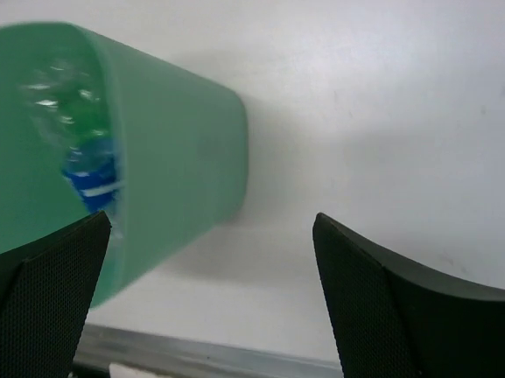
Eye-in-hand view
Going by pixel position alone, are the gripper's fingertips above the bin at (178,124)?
nope
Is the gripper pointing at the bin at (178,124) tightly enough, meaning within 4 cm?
nope
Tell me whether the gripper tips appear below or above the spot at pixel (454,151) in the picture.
below
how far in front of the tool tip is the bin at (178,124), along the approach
approximately 12.9 cm
